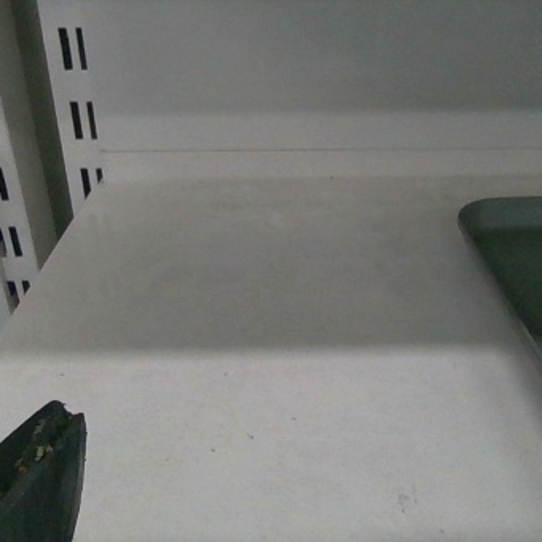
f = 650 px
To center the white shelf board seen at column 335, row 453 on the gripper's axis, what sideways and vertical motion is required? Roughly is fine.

Go 1 cm to the right and 11 cm down.

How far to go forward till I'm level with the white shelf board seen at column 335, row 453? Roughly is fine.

Estimated 10 cm.

